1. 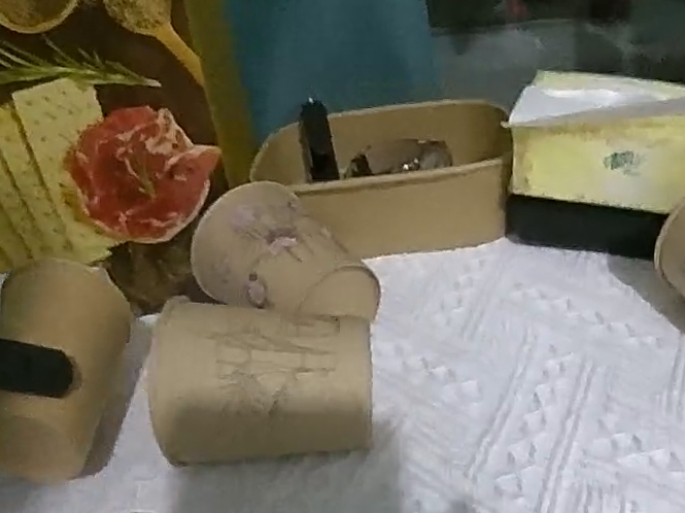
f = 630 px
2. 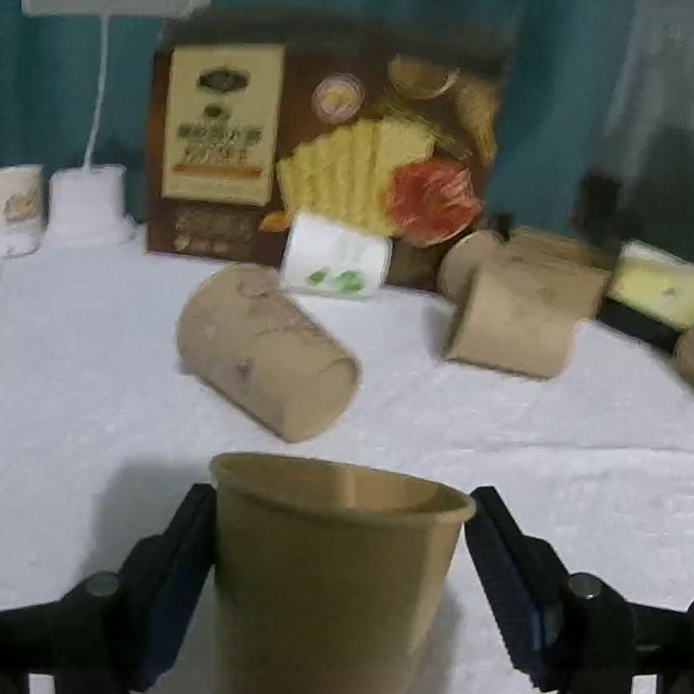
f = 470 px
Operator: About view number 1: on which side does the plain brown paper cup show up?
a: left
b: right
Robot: a
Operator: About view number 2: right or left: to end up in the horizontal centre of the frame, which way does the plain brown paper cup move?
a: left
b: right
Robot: b
